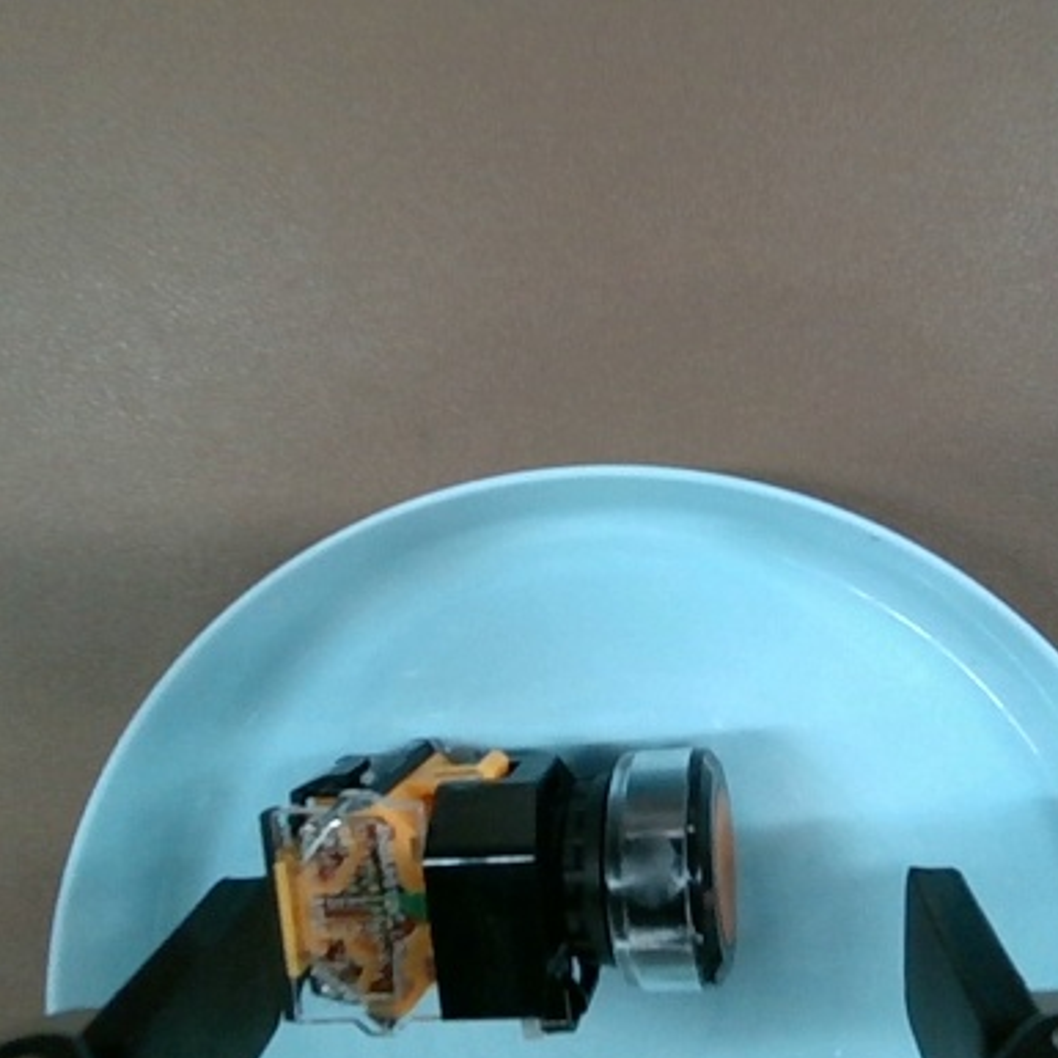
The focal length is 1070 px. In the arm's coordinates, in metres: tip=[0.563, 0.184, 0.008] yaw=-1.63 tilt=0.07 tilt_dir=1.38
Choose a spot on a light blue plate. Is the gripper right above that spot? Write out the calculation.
Light blue plate: at (897, 726)
Where the gripper would land: (598, 895)
Error right in the picture ≈ 0.048 m
Error up in the picture ≈ 0.023 m
Picture right, in the arm's axes = (cos(yaw), sin(yaw)) = (cos(-1.63), sin(-1.63)) = (-0.059, -0.998)
Picture up, in the arm's axes = (-sin(yaw), cos(yaw)) = (0.998, -0.059)
Move = error right * picture right + error up * picture up = 0.048 * (-0.059, -0.998) + 0.023 * (0.998, -0.059) = (0.020, -0.049) m
Goal = tip + move = (0.563, 0.184) + (0.020, -0.049) = (0.583, 0.135) m
Length of the move = sqrt(0.020^2 + (-0.049)^2) = 0.053 m
Lined up (within 0.02 m)? 0.053 >= 0.02, so no
